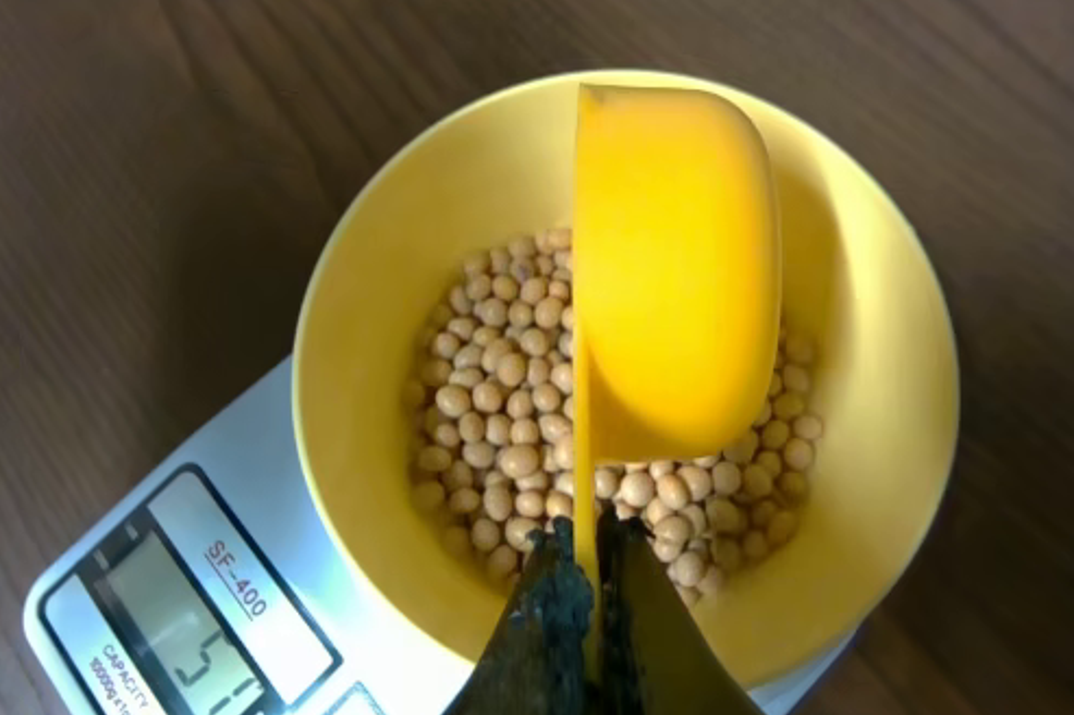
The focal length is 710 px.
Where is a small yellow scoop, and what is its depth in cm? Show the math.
Position in the image: (676, 221)
Endpoints: (576, 333), (776, 333)
Span in the image = 776 - 576 = 200 px
Physical span ≈ 2.8 cm
Distance from the camera = focal length * physical span / span in the image = 710 * 2.8 / 200 = 9.9 cm
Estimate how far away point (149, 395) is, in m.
0.217
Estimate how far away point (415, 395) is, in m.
0.158
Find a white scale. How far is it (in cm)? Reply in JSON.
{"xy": [212, 628], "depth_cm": 17.6}
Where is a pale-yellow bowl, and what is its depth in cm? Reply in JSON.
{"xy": [473, 188], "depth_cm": 15.8}
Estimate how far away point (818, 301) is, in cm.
15.7
